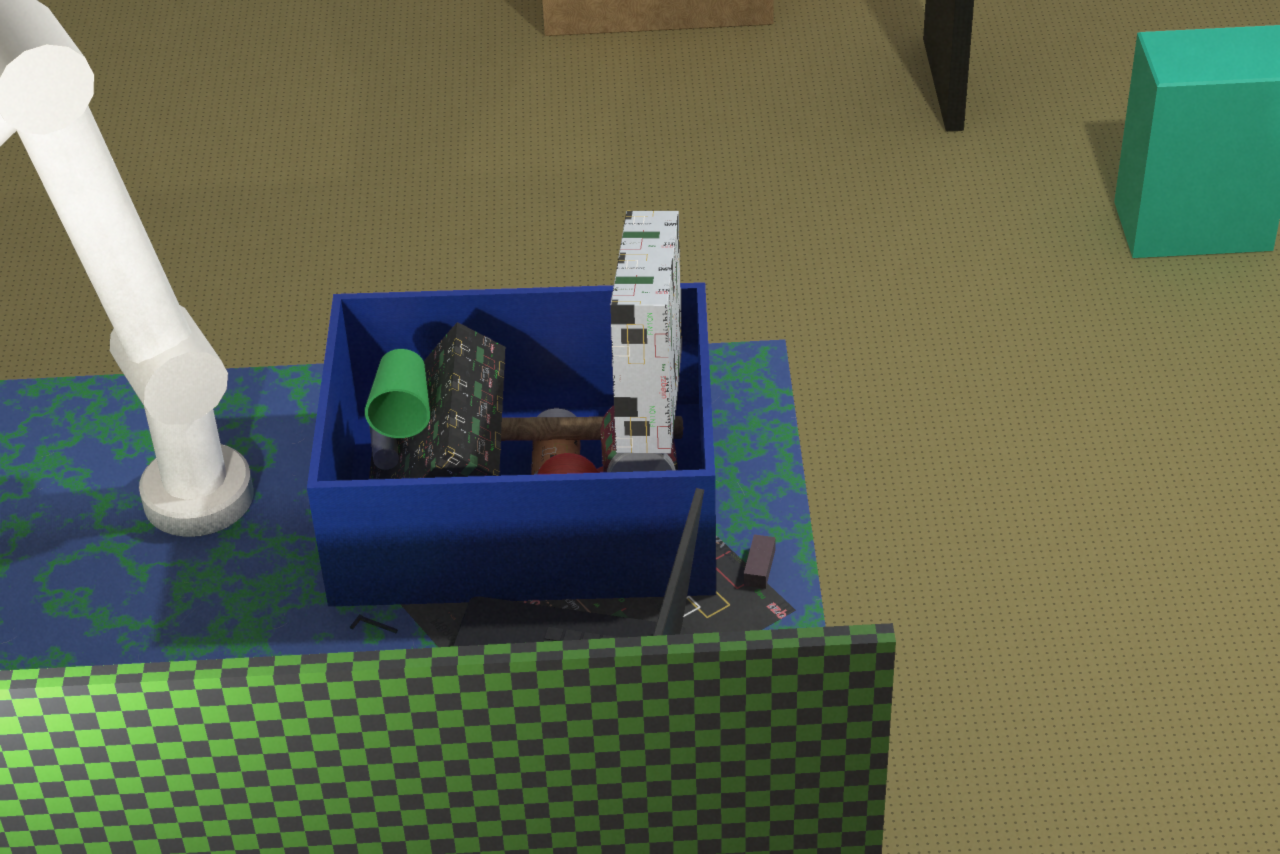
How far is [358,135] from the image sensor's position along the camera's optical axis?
161.69 inches

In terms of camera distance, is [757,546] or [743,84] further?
[743,84]

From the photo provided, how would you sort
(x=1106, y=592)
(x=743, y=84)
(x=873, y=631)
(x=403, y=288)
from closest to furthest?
1. (x=873, y=631)
2. (x=1106, y=592)
3. (x=403, y=288)
4. (x=743, y=84)

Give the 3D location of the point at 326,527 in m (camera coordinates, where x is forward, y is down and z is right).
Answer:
(2.285, 0.100, -0.312)

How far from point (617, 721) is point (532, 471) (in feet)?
2.02

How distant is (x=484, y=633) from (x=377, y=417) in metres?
0.25

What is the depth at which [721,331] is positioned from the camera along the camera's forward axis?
367.7 centimetres

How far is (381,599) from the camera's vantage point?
2.36m

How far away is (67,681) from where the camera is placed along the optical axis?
1.81m

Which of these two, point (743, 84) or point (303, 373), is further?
point (743, 84)

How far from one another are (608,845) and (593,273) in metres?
1.92

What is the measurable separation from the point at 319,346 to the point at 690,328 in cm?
131.3

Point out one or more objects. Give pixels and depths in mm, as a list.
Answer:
- box (646, 332): 2211 mm
- hex key (372, 623): 2340 mm

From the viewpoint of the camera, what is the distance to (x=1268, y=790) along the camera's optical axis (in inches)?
116.84

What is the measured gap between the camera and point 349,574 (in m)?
2.33

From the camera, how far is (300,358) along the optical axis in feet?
12.01

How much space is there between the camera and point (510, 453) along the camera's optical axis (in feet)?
8.27

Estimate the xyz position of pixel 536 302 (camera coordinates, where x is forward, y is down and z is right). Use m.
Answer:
(2.469, -0.134, -0.111)
